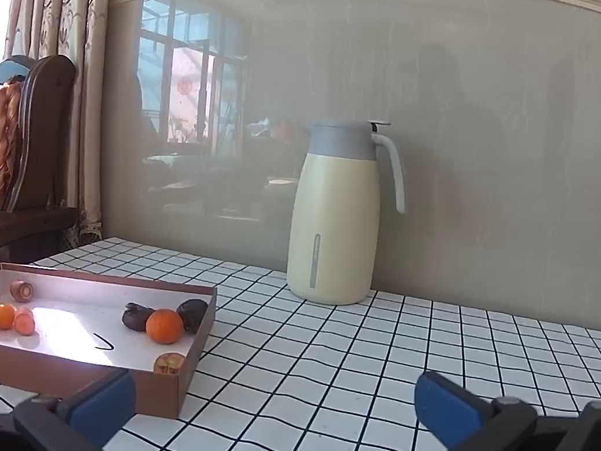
Question: Which direction, right or left, gets the cream thermos jug over to the tangerine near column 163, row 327?
Answer: Left.

Question: In the image, is the cream thermos jug down or up with respect to the tangerine?
Answer: Up.

Question: Does the tangerine exceed the width that fits between gripper fingers opened to 4 in?
Answer: No.

